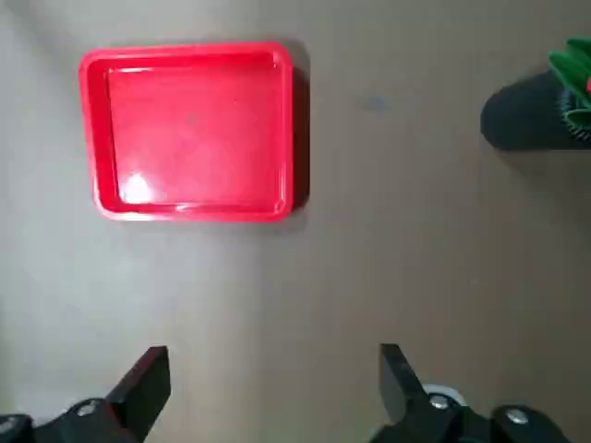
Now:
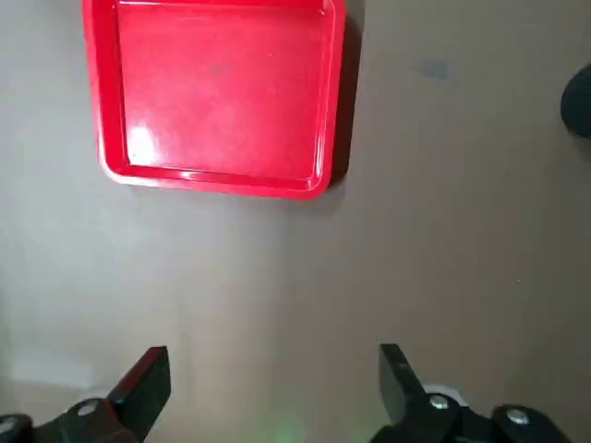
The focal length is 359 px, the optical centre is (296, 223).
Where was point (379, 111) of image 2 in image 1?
[329, 142]
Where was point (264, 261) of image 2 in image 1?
[243, 281]
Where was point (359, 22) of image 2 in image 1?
[307, 73]
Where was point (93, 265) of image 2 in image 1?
[91, 295]
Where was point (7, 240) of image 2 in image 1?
[15, 278]
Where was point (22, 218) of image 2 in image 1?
[28, 257]
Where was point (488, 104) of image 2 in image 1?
[421, 130]
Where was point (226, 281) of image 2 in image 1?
[211, 302]
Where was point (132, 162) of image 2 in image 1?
[123, 201]
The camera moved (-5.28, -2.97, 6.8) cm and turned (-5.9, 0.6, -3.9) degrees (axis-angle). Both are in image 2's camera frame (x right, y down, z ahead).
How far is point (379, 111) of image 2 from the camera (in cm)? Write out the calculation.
Same point in image 1: (329, 142)
Lens distortion: small
Corrected for the turn = (329, 142) rotated by (5.9, -0.6, 3.9) degrees = (333, 105)
Parallax in x = 333 - 379 = -46 px
Pixels from centre = 333 - 296 = 37 px
Depth = (focal length * move right - pixels from centre * move ahead) / parallax = (359 * (-5.28) - 37 * 6.8) / (-46) = (-1895.52 - 251.6) / (-46) = -2147.12 / (-46) = 46.7 cm
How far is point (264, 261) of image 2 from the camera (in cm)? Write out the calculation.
Same point in image 1: (243, 281)
Lens distortion: small
Corrected for the turn = (243, 281) rotated by (5.9, -0.6, 3.9) degrees = (237, 240)
Parallax in x = 237 - 264 = -27 px
Pixels from centre = 237 - 296 = -59 px
Depth = (focal length * move right - pixels from centre * move ahead) / parallax = (359 * (-5.28) - (-59) * 6.8) / (-27) = (-1895.52 - (-401.2)) / (-27) = -1494.32 / (-27) = 55.3 cm
